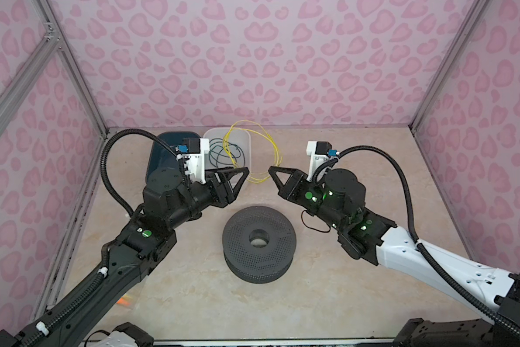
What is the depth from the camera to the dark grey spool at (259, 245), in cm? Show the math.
Actual size ≈ 20.1 cm
Edges: (221, 245), (297, 245)
Apparent size = 297 - 221 = 76 px
Focal length ≈ 330 px
Depth = focal length · actual size / apparent size = 330 · 20.1 / 76 = 87.3 cm
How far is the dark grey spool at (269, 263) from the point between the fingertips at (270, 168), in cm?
25.6
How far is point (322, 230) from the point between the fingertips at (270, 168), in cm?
17.8
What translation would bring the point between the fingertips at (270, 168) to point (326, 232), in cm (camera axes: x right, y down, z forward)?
11.1, 13.2, -7.2
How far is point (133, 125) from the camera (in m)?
1.25
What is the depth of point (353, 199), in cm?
55.7
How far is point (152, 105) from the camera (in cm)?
118.4
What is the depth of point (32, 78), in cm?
81.6
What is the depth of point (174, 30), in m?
0.97
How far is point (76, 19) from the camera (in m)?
0.94
